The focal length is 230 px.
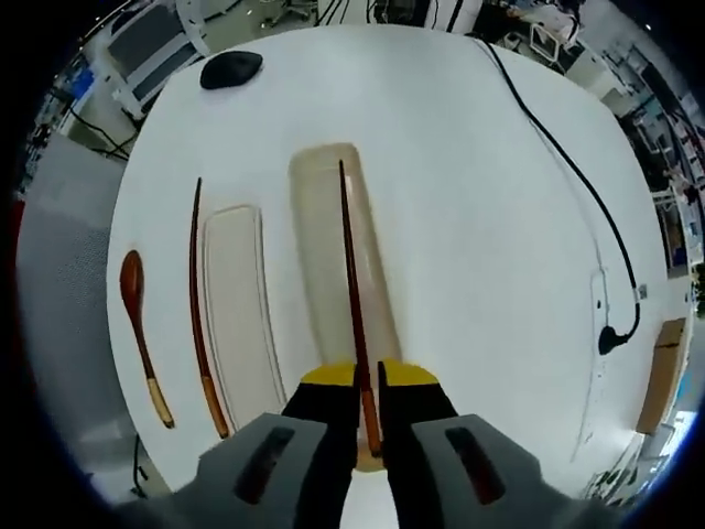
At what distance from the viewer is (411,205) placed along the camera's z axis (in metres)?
0.173

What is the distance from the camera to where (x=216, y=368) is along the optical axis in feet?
0.466

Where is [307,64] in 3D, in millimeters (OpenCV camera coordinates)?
(-68, -238, 206)

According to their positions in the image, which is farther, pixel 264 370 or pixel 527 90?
pixel 527 90

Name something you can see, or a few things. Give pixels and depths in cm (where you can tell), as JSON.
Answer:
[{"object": "black cable", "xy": [577, 173]}, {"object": "paler flat case lid", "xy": [237, 298], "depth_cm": 15.4}, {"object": "black computer mouse", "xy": [231, 68]}, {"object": "round white table", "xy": [485, 209], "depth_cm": 17.6}, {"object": "long dark reddish-brown wooden chopstick", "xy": [350, 276], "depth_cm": 15.6}]

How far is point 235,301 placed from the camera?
0.502 feet

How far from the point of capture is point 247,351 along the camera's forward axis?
0.147 m

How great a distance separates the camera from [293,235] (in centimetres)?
16.4

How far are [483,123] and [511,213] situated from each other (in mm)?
106

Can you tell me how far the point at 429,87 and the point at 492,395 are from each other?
31.4 cm

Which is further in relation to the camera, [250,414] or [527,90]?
[527,90]

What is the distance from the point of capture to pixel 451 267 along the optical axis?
16.6cm

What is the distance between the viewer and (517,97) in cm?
21.1

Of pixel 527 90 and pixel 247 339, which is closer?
pixel 247 339

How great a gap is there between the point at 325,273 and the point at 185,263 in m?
0.126

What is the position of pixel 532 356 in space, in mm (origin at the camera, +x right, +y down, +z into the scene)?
(151, 88, 154)

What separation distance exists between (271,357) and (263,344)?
0.43 inches

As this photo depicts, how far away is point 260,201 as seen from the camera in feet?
0.554
